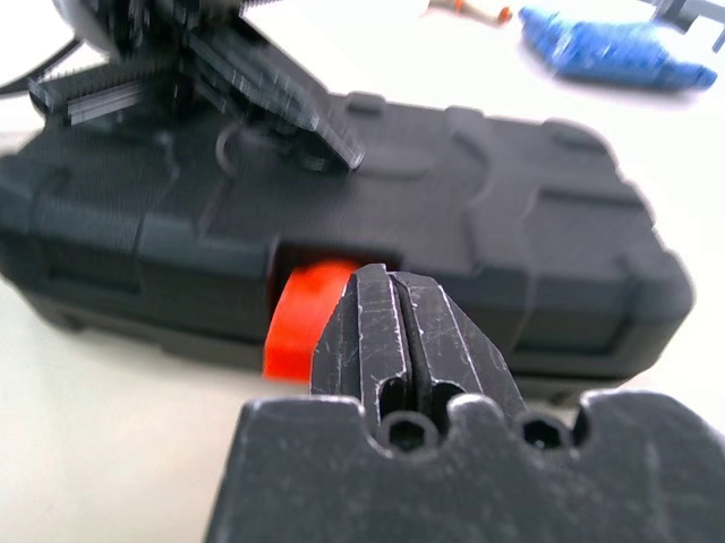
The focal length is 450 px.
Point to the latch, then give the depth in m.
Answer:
(299,321), 0.113 m

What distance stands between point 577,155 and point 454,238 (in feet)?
0.294

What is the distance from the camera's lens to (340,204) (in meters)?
0.144

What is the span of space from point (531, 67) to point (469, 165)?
37.5 centimetres

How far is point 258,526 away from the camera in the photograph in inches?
1.56

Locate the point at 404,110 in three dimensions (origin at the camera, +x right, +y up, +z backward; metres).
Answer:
(0.022, 0.071, -0.198)

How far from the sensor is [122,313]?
0.141 metres

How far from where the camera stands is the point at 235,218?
5.23 inches

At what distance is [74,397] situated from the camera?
0.151 metres

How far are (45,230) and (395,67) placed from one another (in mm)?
362

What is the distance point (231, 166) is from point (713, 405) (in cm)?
21.5

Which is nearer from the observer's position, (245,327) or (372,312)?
(372,312)

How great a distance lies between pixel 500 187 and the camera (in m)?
0.161

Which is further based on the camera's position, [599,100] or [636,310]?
[599,100]

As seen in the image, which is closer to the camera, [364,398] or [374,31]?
[364,398]

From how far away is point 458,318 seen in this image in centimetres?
7.6

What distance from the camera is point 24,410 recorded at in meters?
0.146

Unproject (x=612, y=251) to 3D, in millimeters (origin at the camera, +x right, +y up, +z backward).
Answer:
(82, 6, -142)
